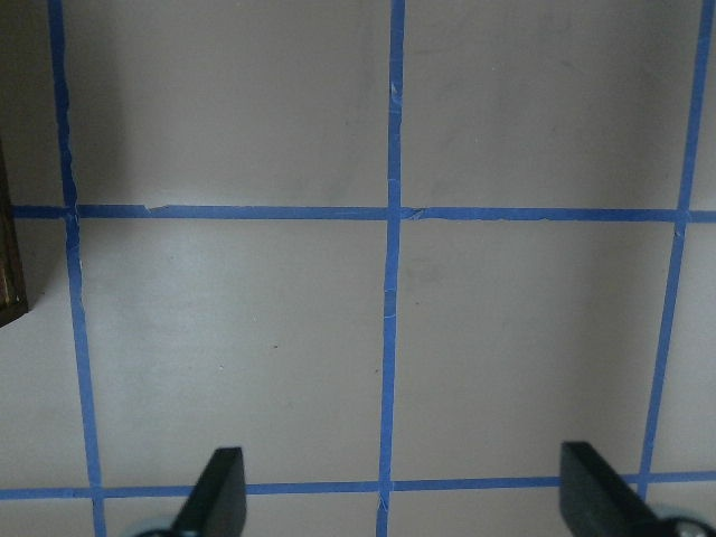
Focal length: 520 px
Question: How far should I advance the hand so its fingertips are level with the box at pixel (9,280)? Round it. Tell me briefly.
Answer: 0.24 m along the approach axis.

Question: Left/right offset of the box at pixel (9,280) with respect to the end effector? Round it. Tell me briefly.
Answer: From here, 0.28 m left.

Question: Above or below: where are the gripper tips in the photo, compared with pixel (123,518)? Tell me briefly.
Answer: In the photo, the gripper tips are above pixel (123,518).

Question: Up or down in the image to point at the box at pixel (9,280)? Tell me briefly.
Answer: Shift up, then it points at the box at pixel (9,280).

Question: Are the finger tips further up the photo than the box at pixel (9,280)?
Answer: No.

